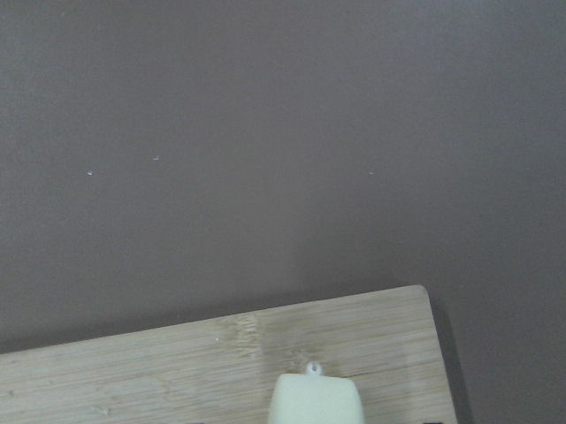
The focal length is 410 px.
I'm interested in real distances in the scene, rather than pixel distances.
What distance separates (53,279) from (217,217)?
0.294 ft

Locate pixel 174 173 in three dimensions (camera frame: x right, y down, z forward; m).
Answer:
(-0.058, -0.022, 0.221)

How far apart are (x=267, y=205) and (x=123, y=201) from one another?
77 millimetres

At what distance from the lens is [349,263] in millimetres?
210

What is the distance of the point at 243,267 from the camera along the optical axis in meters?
0.211

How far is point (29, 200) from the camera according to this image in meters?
0.219

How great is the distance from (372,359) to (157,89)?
0.181m

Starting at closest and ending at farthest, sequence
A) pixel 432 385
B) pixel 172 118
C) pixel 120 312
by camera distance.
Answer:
pixel 432 385, pixel 120 312, pixel 172 118

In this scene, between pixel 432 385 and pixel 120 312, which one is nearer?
pixel 432 385

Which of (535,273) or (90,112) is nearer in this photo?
(535,273)

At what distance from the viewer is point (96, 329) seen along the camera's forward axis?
0.205 metres

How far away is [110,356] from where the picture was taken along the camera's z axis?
185mm

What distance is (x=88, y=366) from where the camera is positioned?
0.185 meters

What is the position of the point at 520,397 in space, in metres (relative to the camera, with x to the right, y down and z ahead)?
(0.114, 0.088, 0.197)

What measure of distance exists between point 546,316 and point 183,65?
23.3 cm

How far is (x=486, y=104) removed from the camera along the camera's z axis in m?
0.226

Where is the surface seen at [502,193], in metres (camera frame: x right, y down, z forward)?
(0.116, -0.011, 0.217)

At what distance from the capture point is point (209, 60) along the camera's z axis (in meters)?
0.234

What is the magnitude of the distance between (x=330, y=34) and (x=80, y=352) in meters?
0.211

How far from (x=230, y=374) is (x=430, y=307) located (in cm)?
9.6

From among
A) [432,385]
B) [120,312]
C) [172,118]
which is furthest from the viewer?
[172,118]

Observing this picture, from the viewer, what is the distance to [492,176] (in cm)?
21.9
